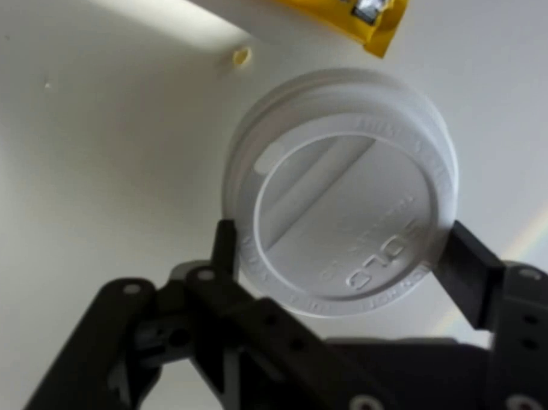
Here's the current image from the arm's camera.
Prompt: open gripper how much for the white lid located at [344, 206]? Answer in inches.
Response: 3.4 inches wide.

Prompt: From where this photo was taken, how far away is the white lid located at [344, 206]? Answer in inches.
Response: Roughly 6.3 inches from the viewpoint.

